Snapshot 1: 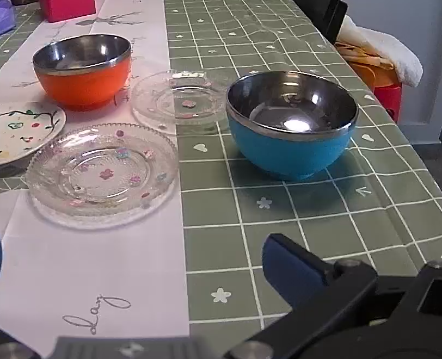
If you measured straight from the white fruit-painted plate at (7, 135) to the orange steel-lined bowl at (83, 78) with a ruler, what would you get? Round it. ~12 cm
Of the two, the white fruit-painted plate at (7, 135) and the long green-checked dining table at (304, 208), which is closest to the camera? The long green-checked dining table
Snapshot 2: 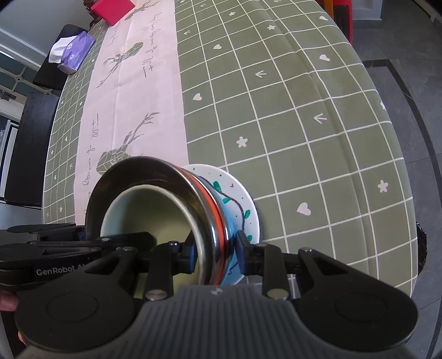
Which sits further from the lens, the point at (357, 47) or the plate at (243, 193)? The point at (357, 47)
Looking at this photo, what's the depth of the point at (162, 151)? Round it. ~29 cm
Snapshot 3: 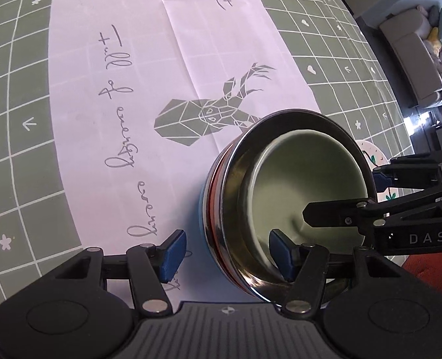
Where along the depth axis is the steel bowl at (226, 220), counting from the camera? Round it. ~12 cm
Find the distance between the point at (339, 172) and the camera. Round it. ~16 cm
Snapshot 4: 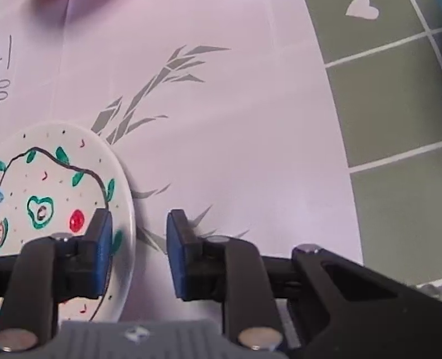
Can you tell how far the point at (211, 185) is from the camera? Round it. ~18 cm
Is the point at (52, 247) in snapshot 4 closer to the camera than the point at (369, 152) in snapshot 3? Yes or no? Yes
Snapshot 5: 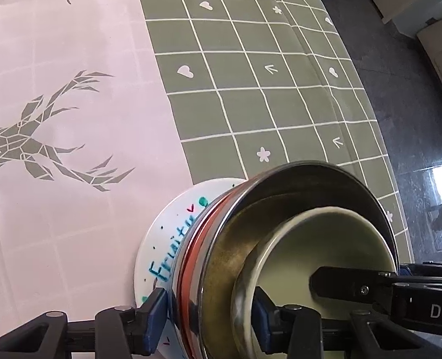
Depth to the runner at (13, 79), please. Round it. ~22 cm
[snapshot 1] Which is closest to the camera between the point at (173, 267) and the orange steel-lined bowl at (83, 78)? The point at (173, 267)
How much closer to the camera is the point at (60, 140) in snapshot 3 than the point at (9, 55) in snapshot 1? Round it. 49 cm
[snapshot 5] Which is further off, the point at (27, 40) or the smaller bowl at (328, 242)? The point at (27, 40)
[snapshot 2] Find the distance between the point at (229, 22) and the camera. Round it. ~30 cm
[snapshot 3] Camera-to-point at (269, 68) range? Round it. ~27 cm
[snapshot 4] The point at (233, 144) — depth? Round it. ~18 cm
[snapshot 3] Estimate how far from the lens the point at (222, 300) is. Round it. ~20 cm
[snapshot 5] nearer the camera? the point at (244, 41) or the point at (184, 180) The point at (184, 180)
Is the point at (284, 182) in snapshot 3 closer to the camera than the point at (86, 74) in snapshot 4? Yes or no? Yes
